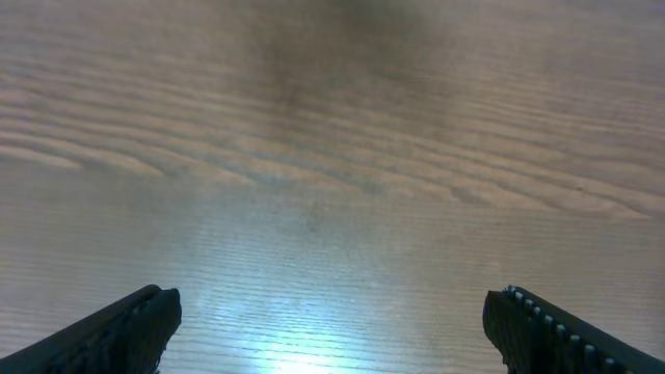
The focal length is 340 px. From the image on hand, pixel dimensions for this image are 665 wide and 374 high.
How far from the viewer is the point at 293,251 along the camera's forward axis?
0.281 m

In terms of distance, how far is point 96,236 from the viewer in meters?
0.262

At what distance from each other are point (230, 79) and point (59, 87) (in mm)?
128

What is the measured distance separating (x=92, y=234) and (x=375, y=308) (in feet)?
0.774

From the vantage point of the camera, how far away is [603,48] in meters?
0.314

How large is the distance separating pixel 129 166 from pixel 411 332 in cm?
27.3

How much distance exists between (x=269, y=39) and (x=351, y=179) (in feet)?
0.436

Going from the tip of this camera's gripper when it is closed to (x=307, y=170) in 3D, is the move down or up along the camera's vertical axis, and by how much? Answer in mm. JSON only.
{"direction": "up", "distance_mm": 48}

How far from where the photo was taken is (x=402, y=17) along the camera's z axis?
289mm

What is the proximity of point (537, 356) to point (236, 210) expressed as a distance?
0.768 feet

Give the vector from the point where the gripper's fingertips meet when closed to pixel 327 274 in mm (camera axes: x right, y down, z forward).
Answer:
(-5, 40, 190)

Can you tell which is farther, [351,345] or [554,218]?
[554,218]

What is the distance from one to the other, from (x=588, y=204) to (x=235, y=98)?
334 mm

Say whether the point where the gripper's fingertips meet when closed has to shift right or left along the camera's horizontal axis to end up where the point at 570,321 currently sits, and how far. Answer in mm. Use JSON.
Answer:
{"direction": "right", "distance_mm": 52}

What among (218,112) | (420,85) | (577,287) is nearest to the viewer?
(218,112)

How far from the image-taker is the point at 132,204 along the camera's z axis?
0.868ft

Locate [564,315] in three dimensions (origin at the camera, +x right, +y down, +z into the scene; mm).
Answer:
(52, 29, 75)

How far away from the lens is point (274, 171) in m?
0.278

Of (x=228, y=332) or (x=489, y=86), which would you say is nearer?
(x=228, y=332)

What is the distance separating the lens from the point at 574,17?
1.015 feet

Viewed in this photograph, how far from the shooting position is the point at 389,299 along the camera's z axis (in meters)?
0.292

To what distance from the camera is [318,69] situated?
11.06 inches

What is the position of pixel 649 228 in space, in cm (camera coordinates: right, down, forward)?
(30.4, 3.9, 32.3)

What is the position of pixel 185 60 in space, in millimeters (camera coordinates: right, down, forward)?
(-119, -101, 268)

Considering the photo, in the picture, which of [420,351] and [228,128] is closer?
[228,128]

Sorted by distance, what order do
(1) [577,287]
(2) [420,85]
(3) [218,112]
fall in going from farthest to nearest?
(1) [577,287] → (2) [420,85] → (3) [218,112]

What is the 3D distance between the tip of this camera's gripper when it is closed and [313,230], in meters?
0.188
